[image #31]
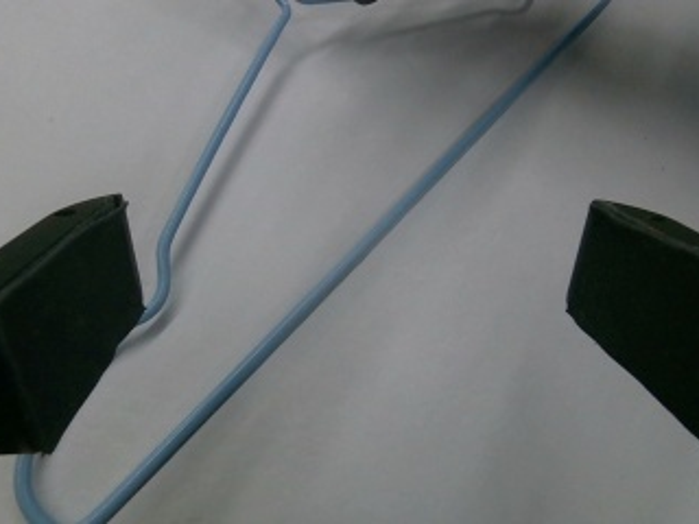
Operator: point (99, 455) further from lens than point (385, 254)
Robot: no
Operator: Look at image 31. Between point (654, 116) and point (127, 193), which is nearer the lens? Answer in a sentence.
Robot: Checking point (127, 193) against point (654, 116), the one with less depth is point (127, 193).
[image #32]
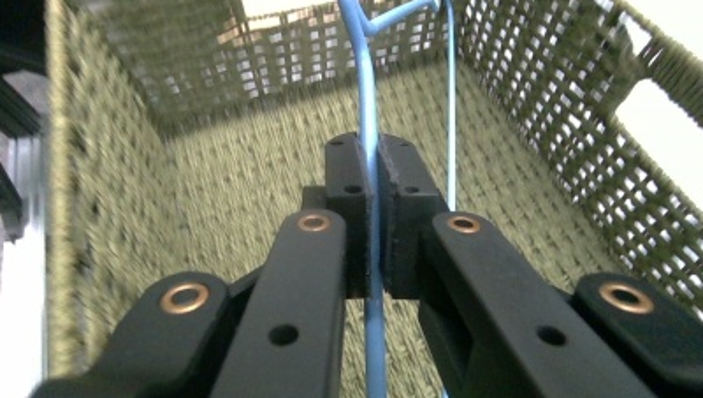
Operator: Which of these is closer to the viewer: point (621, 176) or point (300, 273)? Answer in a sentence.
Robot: Depth-wise, of point (621, 176) and point (300, 273), the nearer is point (300, 273).
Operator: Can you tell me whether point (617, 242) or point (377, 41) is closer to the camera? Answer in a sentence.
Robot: Between point (617, 242) and point (377, 41), the lens is nearest to point (617, 242).
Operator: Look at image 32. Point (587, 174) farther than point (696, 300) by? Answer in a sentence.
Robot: Behind point (696, 300), at a greater camera distance, sits point (587, 174), by 4.1 centimeters.
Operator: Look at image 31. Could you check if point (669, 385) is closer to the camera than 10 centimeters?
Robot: yes
